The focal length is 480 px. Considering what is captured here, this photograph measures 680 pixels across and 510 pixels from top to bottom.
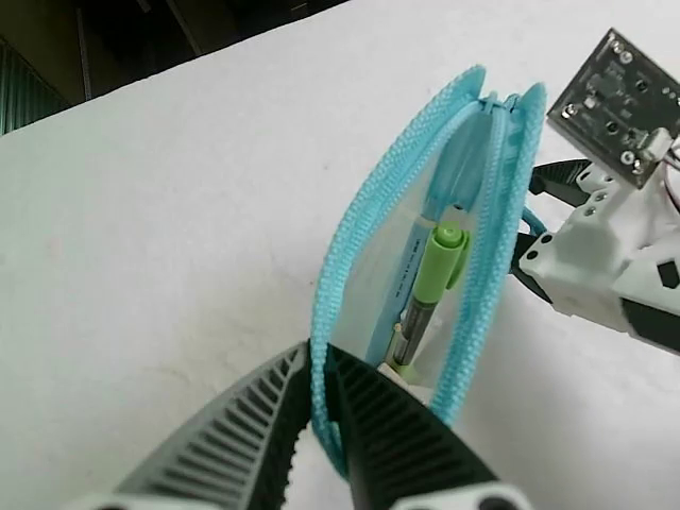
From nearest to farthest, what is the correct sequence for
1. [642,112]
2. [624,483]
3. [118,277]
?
[642,112] → [624,483] → [118,277]

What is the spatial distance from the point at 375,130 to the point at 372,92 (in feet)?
0.099

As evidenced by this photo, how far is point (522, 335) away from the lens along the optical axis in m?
0.280

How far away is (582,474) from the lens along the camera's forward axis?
25.0 cm

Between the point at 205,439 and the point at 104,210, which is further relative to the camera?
the point at 104,210

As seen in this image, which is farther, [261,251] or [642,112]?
[261,251]

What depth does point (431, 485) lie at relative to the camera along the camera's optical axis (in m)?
0.087

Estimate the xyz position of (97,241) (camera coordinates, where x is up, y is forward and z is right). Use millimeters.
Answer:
(5, 347, -166)

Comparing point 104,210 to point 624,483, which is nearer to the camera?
point 624,483

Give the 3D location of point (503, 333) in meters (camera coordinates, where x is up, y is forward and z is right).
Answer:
(-0.049, 0.283, 0.102)

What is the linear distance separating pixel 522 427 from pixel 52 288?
316 millimetres

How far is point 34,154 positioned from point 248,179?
0.176 meters

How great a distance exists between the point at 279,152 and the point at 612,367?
246 mm

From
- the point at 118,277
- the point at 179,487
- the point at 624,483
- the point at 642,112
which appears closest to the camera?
the point at 179,487

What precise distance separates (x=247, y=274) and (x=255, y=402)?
219 mm

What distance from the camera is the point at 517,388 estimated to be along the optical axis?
270 millimetres

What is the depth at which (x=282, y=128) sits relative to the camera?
0.351 metres

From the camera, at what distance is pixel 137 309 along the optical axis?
0.327 meters

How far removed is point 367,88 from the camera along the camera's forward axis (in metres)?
0.350

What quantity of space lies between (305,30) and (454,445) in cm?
34.6

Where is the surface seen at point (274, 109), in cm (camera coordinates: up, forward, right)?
(10.2, 35.6, -4.0)

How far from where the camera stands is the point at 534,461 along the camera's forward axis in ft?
0.841

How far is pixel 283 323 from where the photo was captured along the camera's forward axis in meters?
0.308
